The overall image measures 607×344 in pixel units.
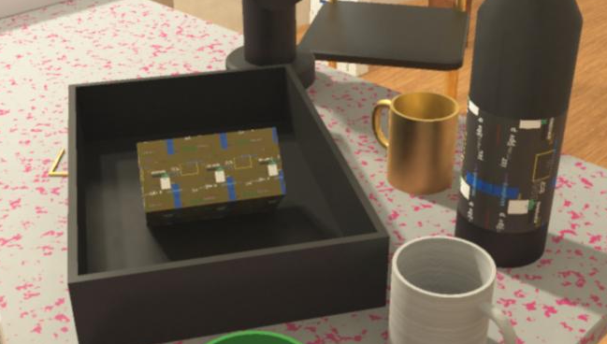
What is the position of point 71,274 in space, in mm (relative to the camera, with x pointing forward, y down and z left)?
(656, 80, 180)

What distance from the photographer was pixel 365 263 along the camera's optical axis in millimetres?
706

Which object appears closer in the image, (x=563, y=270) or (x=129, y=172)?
(x=563, y=270)

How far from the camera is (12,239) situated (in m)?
0.83

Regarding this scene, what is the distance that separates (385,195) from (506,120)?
8.51 inches

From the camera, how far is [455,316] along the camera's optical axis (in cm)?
62.3

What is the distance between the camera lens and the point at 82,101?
972 mm

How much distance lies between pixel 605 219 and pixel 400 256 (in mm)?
298

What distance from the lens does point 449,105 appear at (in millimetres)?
900

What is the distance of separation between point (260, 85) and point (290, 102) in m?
0.04

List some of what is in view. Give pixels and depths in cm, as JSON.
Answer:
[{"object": "box", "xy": [210, 176], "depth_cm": 78.3}, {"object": "mug", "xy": [444, 322], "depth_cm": 62.6}]

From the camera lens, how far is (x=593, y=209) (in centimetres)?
86.9

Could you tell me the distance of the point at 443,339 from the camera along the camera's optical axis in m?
0.63

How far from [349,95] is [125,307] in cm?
53.1

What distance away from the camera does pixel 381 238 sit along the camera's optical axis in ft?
2.29

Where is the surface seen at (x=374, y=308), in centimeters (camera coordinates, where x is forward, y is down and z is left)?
(73.3, 11.9, -6.2)

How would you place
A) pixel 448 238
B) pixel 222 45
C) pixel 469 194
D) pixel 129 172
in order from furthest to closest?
pixel 222 45 → pixel 129 172 → pixel 469 194 → pixel 448 238

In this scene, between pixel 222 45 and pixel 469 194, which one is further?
pixel 222 45
